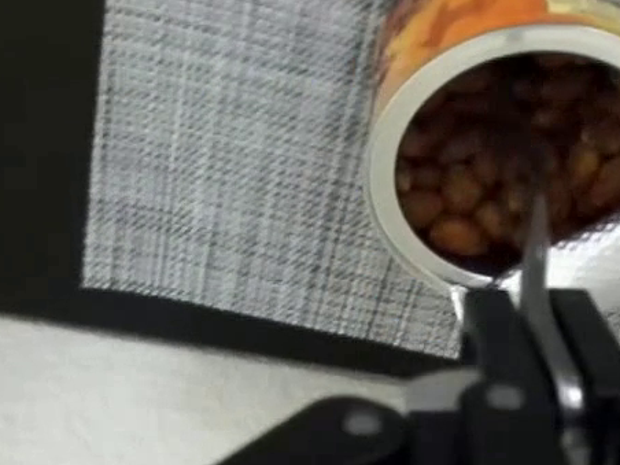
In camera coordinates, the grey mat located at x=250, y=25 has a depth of 29.6 cm.
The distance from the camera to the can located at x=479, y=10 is 21.6 cm.
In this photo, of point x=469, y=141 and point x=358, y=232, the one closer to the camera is point x=469, y=141.
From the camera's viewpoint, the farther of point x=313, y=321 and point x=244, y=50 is point x=313, y=321.
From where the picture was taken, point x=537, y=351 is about 15.3 cm away.
